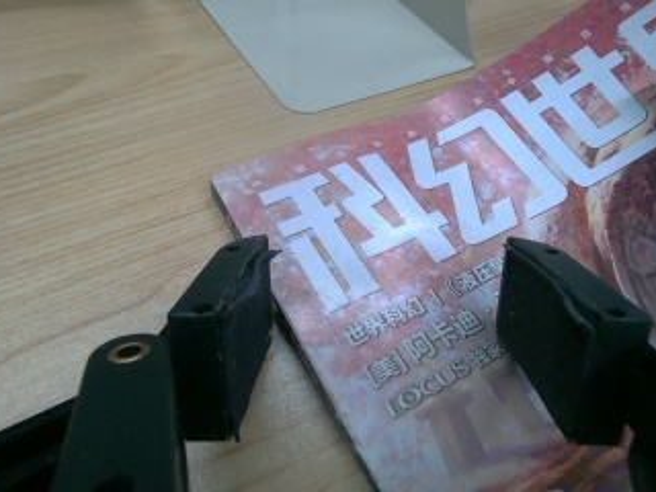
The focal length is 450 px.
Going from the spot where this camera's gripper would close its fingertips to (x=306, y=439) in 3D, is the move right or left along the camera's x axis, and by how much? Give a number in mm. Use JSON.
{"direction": "left", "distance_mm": 18}

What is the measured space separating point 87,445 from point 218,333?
0.070 ft

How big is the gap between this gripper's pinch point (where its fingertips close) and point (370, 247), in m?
0.009

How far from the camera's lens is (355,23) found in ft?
0.631

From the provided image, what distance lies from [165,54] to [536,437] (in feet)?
0.559

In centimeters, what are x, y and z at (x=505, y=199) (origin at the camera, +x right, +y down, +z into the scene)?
(5.0, -1.3, 12.2)

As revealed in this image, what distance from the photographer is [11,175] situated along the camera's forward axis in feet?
0.416

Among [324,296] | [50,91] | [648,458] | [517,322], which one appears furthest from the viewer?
[50,91]

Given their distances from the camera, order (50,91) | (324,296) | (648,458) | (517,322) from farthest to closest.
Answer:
(50,91) > (324,296) > (517,322) > (648,458)

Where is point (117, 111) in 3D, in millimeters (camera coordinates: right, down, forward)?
(-68, -44, 147)

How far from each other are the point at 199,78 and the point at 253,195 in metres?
0.064

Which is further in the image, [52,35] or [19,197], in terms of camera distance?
[52,35]

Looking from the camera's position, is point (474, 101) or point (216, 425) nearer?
point (216, 425)

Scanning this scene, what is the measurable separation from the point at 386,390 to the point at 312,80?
4.60 inches

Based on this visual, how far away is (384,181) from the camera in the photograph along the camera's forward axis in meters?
0.132

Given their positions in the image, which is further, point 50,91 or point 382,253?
point 50,91

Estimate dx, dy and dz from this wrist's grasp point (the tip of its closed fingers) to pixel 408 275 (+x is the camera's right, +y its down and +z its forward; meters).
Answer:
(0.008, 0.000, 0.002)

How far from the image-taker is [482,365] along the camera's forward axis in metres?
0.092

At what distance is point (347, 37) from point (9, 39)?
12.6cm

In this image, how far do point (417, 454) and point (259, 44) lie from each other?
0.514ft

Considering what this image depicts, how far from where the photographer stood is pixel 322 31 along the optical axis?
186 mm

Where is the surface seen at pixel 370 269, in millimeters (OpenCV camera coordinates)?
(11, 6, 115)

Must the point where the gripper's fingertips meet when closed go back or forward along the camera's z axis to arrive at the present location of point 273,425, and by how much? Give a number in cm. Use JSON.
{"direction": "back", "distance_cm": 1.9}

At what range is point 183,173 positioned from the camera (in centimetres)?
13.3

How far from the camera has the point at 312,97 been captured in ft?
0.525

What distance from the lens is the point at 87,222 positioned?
0.393 ft

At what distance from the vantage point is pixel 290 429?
94mm
